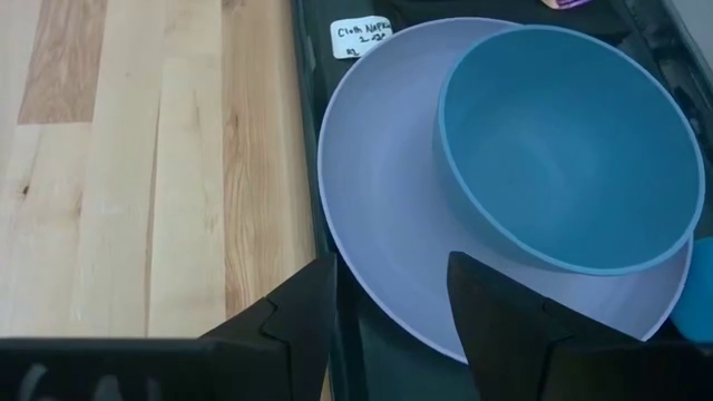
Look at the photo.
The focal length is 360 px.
The nearer to the camera, of the point at x=119, y=344 and the point at x=31, y=332, is the point at x=119, y=344.
The point at x=490, y=86 sits 24 cm from the camera.
The estimated depth of the point at x=427, y=123 from the camera is 27 cm.
Of the point at x=465, y=199 and the point at x=501, y=35, the shallower in depth is the point at x=465, y=199.
Seen from the camera, the point at x=246, y=323 lies at a depth of 6 cm.
The distance of the point at x=427, y=123 from the point at x=119, y=344 is about 26 cm.
